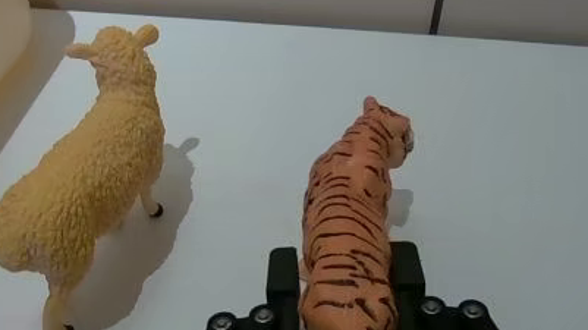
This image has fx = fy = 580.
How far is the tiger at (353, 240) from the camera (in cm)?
16.0
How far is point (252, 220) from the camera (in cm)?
21.8
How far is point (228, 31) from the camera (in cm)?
30.0
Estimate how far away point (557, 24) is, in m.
0.31
